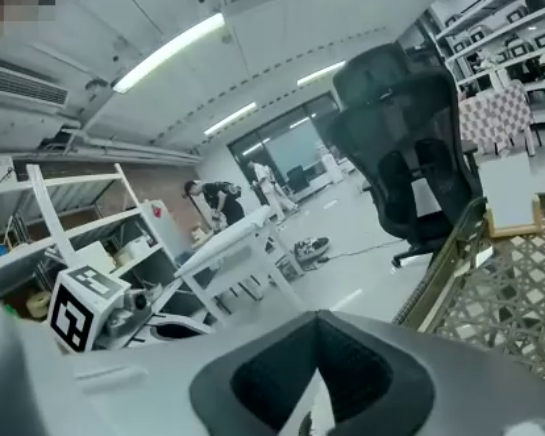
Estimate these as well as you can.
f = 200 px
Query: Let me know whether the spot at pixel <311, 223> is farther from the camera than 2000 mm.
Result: yes
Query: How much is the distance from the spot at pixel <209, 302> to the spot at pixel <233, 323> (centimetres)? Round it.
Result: Roughly 80 cm in a straight line.
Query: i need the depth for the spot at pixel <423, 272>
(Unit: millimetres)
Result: Depth: 1002 mm.
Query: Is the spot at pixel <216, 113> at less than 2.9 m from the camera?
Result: no
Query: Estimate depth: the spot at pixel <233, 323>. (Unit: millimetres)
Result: The depth is 1923 mm.
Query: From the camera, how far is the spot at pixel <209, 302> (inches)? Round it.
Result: I'd say 51 in.
